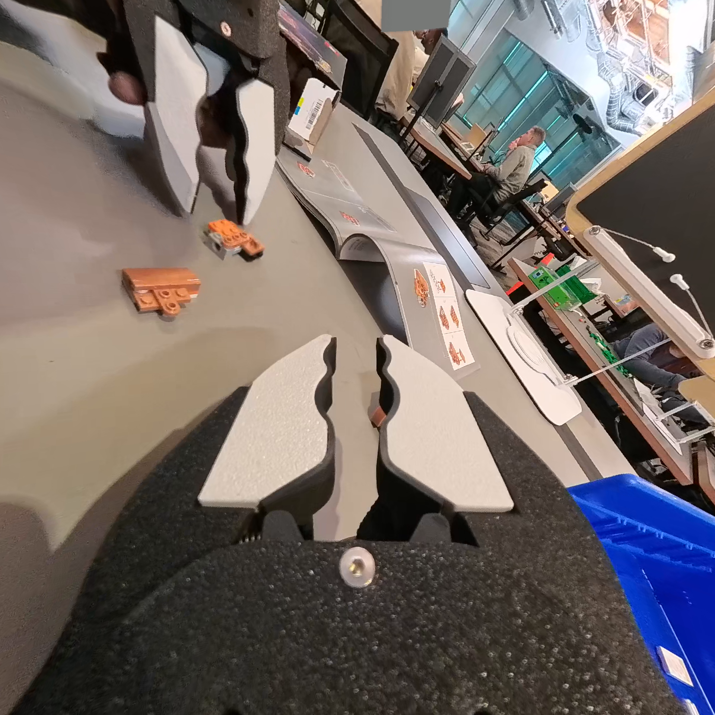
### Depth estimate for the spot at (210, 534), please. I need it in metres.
0.058 metres

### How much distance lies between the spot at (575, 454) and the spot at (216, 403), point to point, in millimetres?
417 millimetres

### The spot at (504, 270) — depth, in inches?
184.7 inches

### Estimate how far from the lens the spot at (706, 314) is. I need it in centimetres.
35.7 centimetres

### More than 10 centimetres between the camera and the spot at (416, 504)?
No

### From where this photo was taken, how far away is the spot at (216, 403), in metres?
0.152 metres

